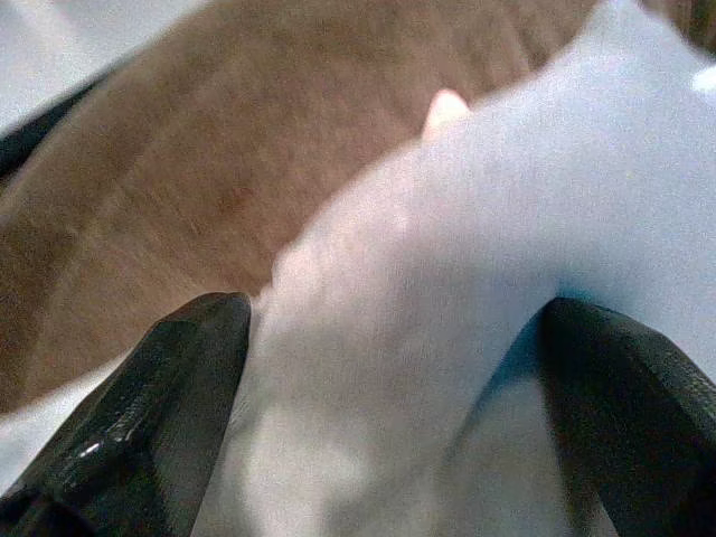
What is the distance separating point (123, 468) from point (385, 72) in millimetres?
289

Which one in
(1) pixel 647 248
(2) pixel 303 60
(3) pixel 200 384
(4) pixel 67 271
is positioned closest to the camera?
(3) pixel 200 384

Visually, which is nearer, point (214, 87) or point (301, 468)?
point (301, 468)

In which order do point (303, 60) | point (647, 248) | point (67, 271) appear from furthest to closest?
1. point (303, 60)
2. point (67, 271)
3. point (647, 248)

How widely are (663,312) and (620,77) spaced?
0.197 feet

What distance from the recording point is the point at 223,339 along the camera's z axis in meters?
0.084

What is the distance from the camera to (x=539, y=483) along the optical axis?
0.285ft

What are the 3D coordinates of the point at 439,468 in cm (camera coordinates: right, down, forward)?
(1.5, 3.8, 8.8)

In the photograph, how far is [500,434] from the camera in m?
0.090

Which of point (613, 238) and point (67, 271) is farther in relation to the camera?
point (67, 271)

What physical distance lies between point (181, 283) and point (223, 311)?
170mm

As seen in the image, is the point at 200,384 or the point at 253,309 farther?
the point at 253,309

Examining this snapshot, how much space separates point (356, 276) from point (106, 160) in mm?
228

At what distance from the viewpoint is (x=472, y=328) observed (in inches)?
3.59

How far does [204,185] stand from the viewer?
0.849ft

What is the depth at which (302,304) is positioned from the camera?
3.86 inches

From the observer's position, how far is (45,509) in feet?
0.178

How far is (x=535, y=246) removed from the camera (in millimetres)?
92

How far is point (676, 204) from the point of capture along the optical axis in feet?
0.319

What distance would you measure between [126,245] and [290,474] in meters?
0.193

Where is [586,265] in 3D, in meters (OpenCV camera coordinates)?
(0.046, -0.001, 0.093)

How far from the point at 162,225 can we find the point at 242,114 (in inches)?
3.25

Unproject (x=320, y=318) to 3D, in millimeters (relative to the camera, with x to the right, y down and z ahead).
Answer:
(-9, 10, 96)
